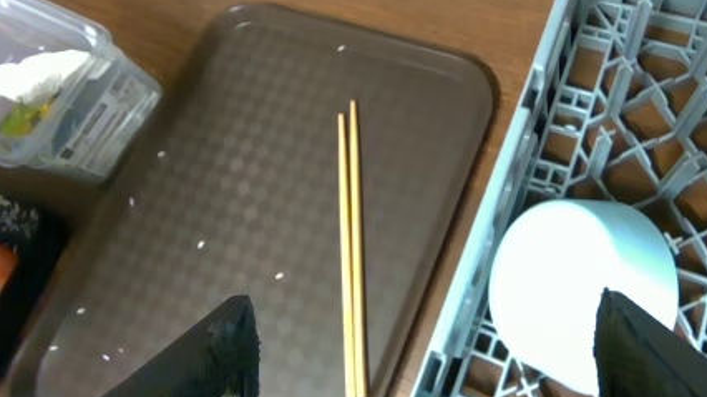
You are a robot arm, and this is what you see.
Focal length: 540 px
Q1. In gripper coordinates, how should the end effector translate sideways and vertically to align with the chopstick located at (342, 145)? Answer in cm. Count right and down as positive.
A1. (-7.9, 12.7)

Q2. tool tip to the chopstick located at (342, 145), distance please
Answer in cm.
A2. 38.4

